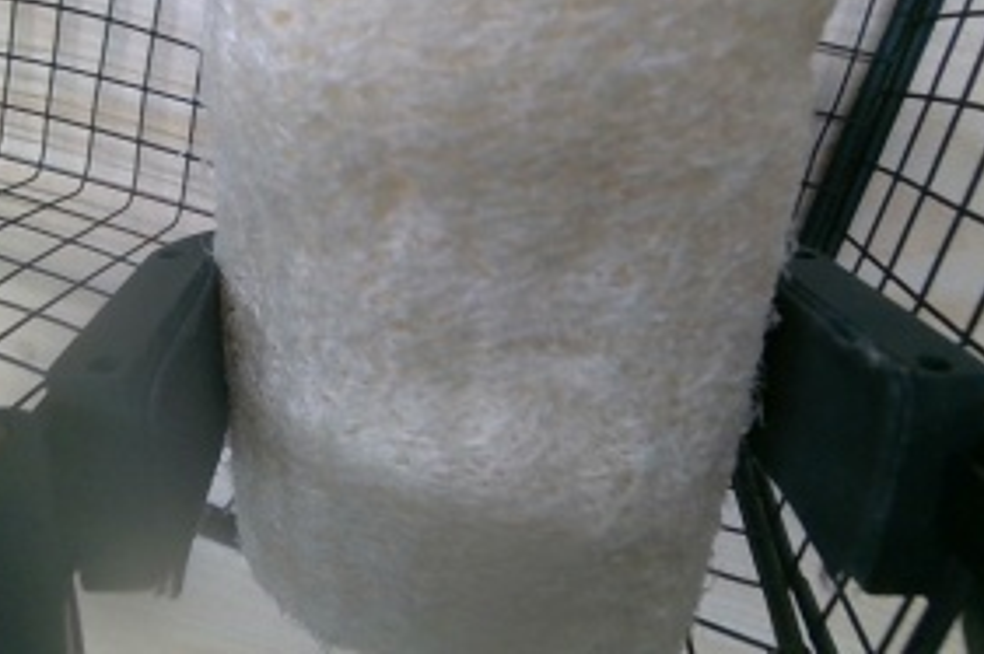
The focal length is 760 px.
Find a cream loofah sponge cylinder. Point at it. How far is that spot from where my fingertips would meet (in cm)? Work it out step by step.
Where the fingertips would meet: at (468, 278), depth ~ 11.2 cm
Cream loofah sponge cylinder: at (509, 78), depth ~ 5.8 cm
Forward = object depth - fingertip depth = 5.8 - 11.2 = -5.4 cm
Right of the fingertips ~ -0.1 cm
Down from the fingertips ~ -1.8 cm
Straight-line distance = sqrt(forward**2 + right**2 + down**2) = sqrt((-5.4)**2 + (-0.1)**2 + (-1.8)**2) = 5.7 cm
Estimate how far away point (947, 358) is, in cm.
6.7
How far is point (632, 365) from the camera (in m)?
0.068
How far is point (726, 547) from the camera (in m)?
0.172
